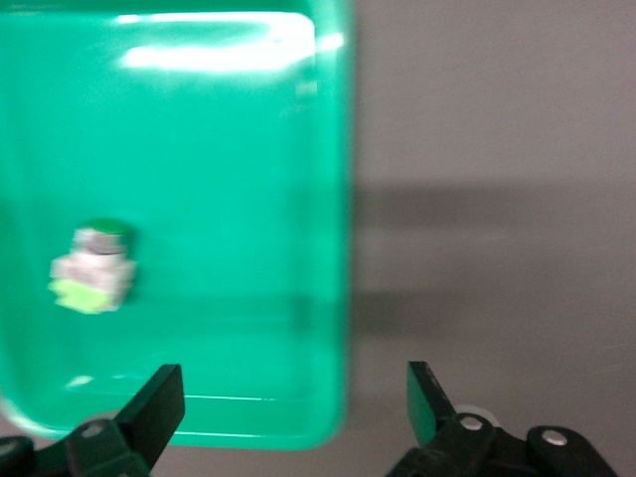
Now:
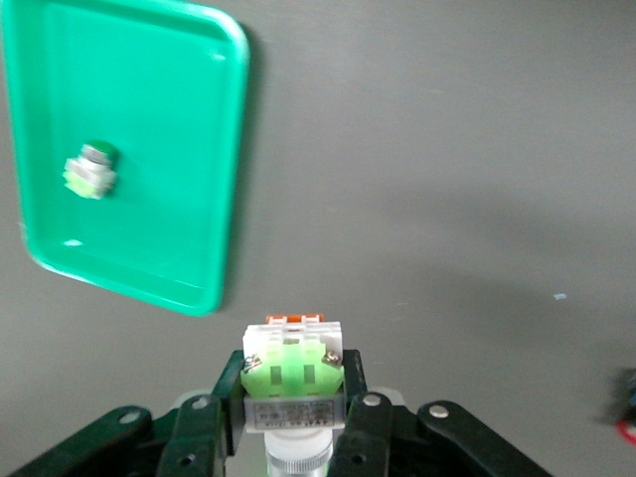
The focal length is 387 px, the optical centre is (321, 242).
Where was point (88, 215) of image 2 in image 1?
[99, 335]
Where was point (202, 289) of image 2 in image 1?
[301, 402]
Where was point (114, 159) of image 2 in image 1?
[129, 241]
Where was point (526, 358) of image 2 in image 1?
out of view
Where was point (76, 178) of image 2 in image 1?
[72, 287]
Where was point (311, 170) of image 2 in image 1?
[453, 184]
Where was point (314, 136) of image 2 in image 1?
[452, 131]
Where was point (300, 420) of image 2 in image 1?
out of view
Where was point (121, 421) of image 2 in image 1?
on the gripper
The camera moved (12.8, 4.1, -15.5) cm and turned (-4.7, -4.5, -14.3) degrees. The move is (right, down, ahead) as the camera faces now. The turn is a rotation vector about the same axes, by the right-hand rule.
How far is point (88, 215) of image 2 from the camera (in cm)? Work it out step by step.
Match in image 1: (99, 335)
Lens distortion: small
With the camera's turn undone = (99, 335) rotated by (4.7, 4.5, 14.3) degrees = (128, 248)
Shift in x = 128 - 88 = 40 px
Pixels from centre = 128 - 321 = -193 px
Depth = (focal length * move right - pixels from centre * move ahead) / shift = (387 * 12.8 - (-193) * (-15.5)) / 40 = (4953.6 - 2991.5) / 40 = 1962.1 / 40 = 49.1 cm
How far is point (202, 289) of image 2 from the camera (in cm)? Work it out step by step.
Match in image 1: (301, 402)
Lens distortion: small
With the camera's turn undone = (301, 402) rotated by (4.7, 4.5, 14.3) degrees = (298, 360)
Shift in x = 298 - 202 = 96 px
Pixels from centre = 298 - 321 = -23 px
Depth = (focal length * move right - pixels from centre * move ahead) / shift = (387 * 12.8 - (-23) * (-15.5)) / 96 = (4953.6 - 356.5) / 96 = 4597.1 / 96 = 47.9 cm
